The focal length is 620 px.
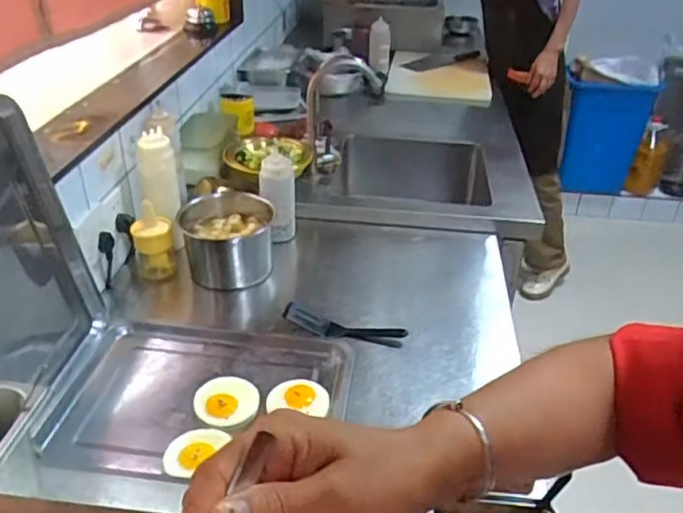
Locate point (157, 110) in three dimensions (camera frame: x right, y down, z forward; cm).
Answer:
(-34.5, -27.3, 116.0)

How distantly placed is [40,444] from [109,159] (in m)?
0.49

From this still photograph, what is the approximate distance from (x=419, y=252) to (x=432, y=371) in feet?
1.12

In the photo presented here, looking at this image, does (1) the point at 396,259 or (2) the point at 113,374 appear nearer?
(2) the point at 113,374

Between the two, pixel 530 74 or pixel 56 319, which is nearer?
pixel 56 319

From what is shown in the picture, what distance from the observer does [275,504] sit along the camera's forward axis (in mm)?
249

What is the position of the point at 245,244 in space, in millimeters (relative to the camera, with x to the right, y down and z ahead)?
(-162, -21, 1048)

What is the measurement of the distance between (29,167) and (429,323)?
629 mm

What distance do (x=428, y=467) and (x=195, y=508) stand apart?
0.11 metres

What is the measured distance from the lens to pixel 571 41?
205.4 cm

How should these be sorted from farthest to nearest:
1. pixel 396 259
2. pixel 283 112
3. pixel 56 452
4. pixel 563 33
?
1. pixel 563 33
2. pixel 283 112
3. pixel 396 259
4. pixel 56 452

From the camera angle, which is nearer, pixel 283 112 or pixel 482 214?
pixel 482 214

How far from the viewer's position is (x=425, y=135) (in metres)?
1.62

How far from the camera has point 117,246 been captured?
3.560ft

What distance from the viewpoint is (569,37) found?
2.01m

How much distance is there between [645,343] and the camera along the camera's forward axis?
383 mm

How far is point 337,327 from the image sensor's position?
3.252 ft

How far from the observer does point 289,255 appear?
1.16m

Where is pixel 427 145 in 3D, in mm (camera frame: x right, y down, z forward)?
(222, -286, 1594)

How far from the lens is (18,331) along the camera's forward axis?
1034 millimetres

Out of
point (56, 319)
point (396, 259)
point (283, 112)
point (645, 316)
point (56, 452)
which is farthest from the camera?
point (645, 316)

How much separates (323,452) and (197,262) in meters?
0.85

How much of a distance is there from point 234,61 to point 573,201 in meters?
1.68
